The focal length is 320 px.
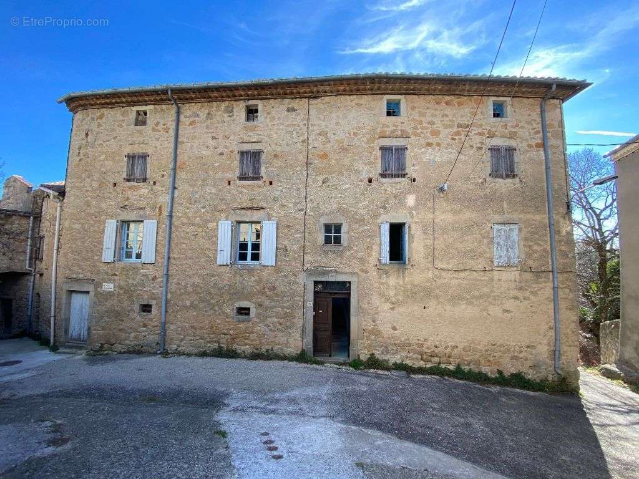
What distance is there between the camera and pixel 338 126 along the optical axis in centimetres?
927

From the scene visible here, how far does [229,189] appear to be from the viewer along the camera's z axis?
9.45 m

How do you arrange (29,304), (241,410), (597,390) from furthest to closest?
1. (29,304)
2. (597,390)
3. (241,410)

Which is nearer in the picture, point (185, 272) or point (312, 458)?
point (312, 458)

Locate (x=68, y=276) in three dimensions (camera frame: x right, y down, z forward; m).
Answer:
(-7.53, 1.12, 9.75)

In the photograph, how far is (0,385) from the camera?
269 inches

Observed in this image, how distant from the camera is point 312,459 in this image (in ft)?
14.5

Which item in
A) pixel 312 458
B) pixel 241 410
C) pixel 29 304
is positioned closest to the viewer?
pixel 312 458

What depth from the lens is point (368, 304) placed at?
873cm

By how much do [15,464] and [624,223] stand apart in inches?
554

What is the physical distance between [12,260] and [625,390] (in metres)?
19.9

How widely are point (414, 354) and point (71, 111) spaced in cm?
1299

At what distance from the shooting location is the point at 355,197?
9.02 m

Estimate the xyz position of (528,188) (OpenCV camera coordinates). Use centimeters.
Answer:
(568, -140, 883)

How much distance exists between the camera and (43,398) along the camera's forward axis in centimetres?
612

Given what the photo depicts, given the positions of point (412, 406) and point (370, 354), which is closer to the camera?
point (412, 406)

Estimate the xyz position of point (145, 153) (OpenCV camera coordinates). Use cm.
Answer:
(-526, -260, 982)

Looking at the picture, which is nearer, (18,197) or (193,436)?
(193,436)

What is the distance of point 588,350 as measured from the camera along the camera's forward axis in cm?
1280

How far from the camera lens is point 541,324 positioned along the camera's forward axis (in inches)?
331

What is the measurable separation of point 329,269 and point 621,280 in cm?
855

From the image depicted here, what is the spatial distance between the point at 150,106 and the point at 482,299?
11.2m

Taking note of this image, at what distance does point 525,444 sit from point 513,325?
3545 mm
